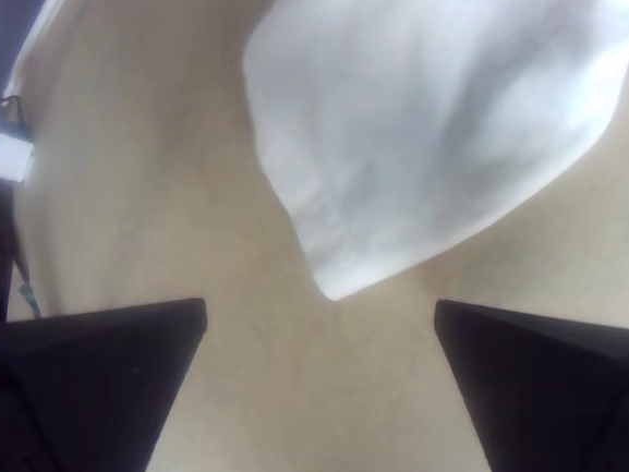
Prompt: Pixel <493, 194> vs pixel <321, 182>: is the first one nearer the camera? Return a boolean.
Response: true

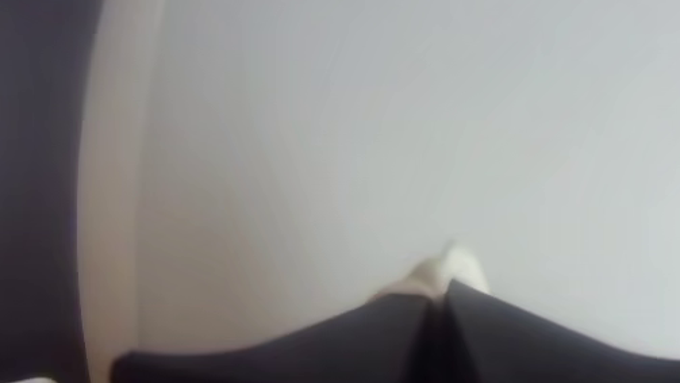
Prompt: Pixel <116, 192> vs pixel <406, 236>: is the first one nearer the camera? Return a boolean.
Response: false

